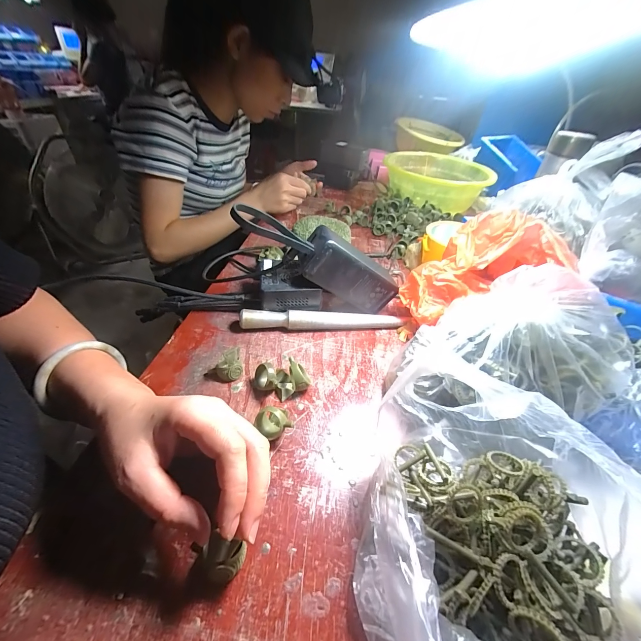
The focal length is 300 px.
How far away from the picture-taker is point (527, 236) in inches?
14.27

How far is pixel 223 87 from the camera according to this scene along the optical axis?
60.0 cm

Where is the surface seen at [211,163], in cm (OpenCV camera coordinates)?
(-21.6, -31.1, 58.7)

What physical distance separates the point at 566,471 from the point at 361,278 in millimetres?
253

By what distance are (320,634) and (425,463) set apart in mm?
120

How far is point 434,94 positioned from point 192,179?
109.8cm

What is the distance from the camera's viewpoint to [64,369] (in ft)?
0.79

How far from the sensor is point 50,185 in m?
1.74

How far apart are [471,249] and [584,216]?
0.18 m

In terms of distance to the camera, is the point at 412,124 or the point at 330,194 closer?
the point at 330,194

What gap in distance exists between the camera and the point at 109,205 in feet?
5.53

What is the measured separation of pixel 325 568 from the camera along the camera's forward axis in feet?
0.65

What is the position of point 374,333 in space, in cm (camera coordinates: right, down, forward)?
(7.0, 1.8, 38.6)

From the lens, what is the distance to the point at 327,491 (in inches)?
9.24

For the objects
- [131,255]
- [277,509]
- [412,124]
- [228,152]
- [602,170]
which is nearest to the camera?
[277,509]

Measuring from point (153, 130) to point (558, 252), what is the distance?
1.974 feet

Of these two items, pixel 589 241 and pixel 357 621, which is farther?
pixel 589 241

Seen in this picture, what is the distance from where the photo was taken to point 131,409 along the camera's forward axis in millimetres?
208

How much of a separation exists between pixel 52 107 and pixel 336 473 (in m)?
2.75

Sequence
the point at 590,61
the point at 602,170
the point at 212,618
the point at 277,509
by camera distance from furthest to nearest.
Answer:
the point at 590,61, the point at 602,170, the point at 277,509, the point at 212,618

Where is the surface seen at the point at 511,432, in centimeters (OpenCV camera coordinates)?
(14.1, 8.3, 21.9)

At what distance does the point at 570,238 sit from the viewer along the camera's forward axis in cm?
38.1

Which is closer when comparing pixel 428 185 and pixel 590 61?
pixel 428 185
